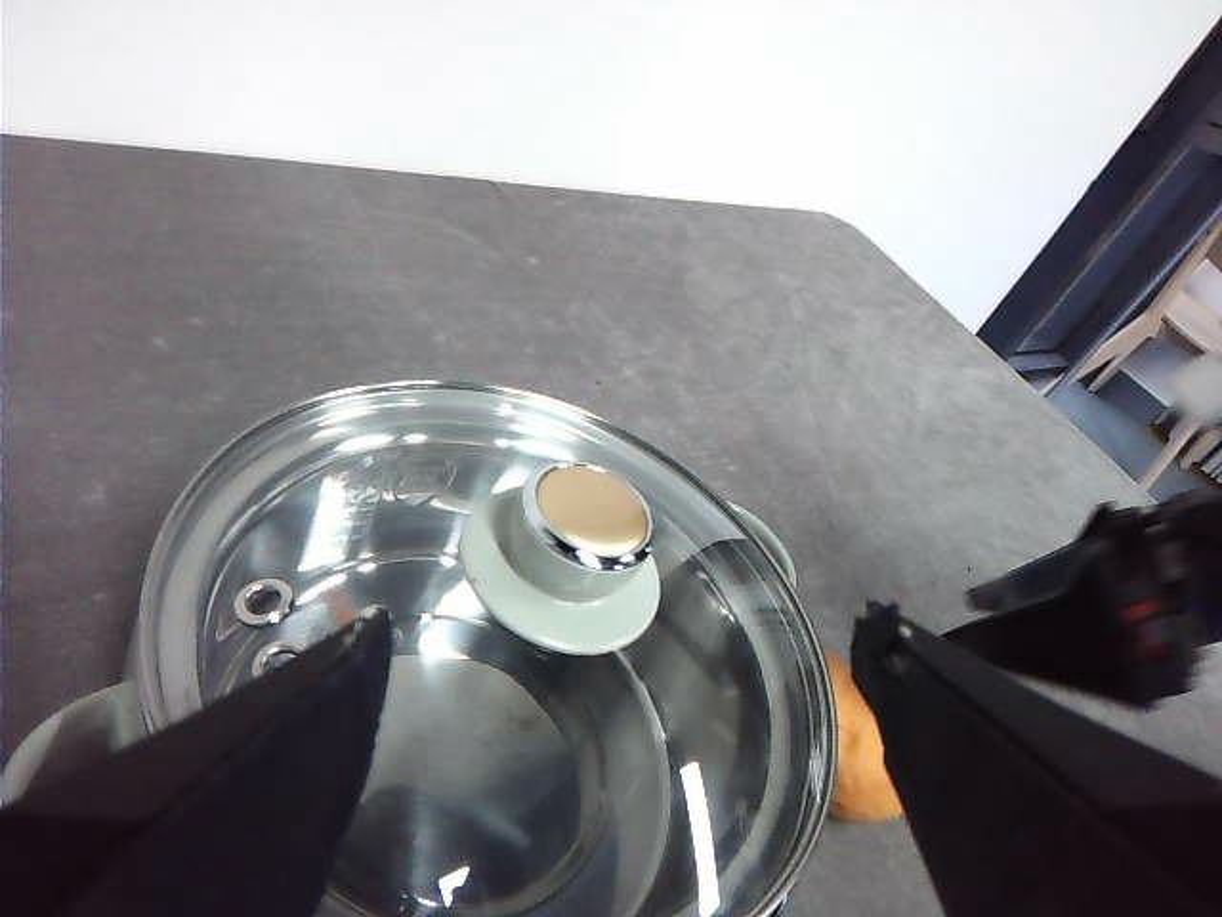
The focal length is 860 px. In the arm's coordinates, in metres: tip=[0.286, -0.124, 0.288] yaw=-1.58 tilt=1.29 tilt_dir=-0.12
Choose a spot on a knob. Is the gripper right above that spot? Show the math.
Knob: pixel (573, 545)
Spot straight below the gripper: below the picture
Error right in the picture ≈ 0.013 m
Error up in the picture ≈ 0.102 m
Picture right, in the arm's axes = (cos(yaw), sin(yaw)) = (cos(-1.58), sin(-1.58)) = (-0.009, -1.000)
Picture up, in the arm's axes = (-sin(yaw), cos(yaw)) = (1.000, -0.009)
Move = error right × picture right + error up × picture up = 0.013 × (-0.009, -1.000) + 0.102 × (1.000, -0.009) = (0.102, -0.014) m
New position = tip + move = (0.286, -0.124) + (0.102, -0.014) = (0.388, -0.138) m
Distance to move = √(0.102² + (-0.014)²) = 0.103 m
Lined up (within 0.02 m)? 0.103 ≥ 0.02, so no
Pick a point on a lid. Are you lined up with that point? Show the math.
Lid: pixel (476, 629)
Spot straight below the gripper: below the picture
Error right in the picture ≈ 0.009 m
Error up in the picture ≈ 0.189 m
Picture right, in the arm's axes = (cos(yaw), sin(yaw)) = (cos(-1.58), sin(-1.58)) = (-0.009, -1.000)
Picture up, in the arm's axes = (-sin(yaw), cos(yaw)) = (1.000, -0.009)
Move = error right × picture right + error up × picture up = 0.009 × (-0.009, -1.000) + 0.189 × (1.000, -0.009) = (0.189, -0.011) m
New position = tip + move = (0.286, -0.124) + (0.189, -0.011) = (0.475, -0.135) m
Distance to move = √(0.189² + (-0.011)²) = 0.189 m
Lined up (within 0.02 m)? 0.189 ≥ 0.02, so no
